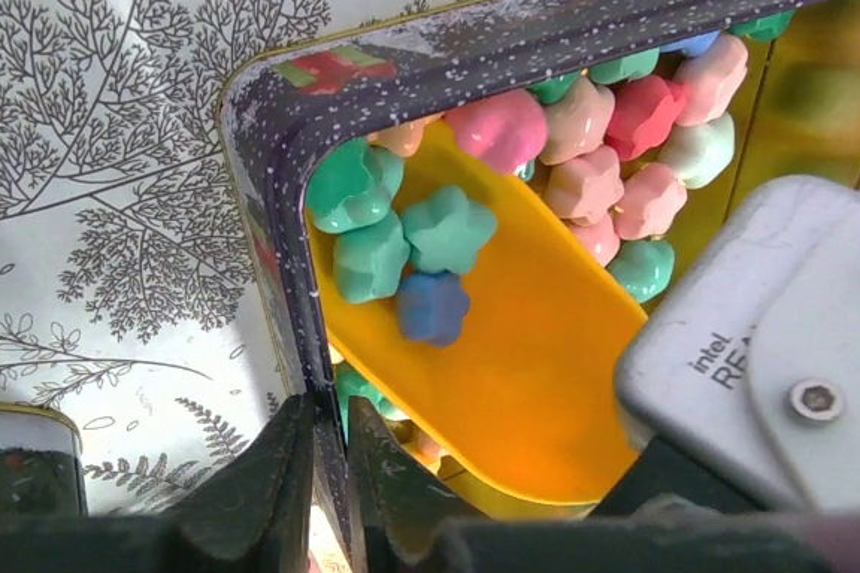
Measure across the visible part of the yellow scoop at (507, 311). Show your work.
Actual size ~ 6.4 cm
Endpoints: (407, 412), (577, 242)
Size in pixels = sqrt((577 - 407)**2 + (412 - 242)**2) = 240 px
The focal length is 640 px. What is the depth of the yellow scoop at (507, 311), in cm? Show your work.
Distance from the camera = focal length * actual size / size in pixels = 640 * 6.4 / 240 = 17.1 cm
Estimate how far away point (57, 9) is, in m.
0.12
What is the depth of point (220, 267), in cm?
17.0
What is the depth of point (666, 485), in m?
0.08
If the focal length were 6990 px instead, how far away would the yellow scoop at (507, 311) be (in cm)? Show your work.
Distance from the camera = focal length * actual size / size in pixels = 6990 * 6.4 / 240 = 186.4 cm
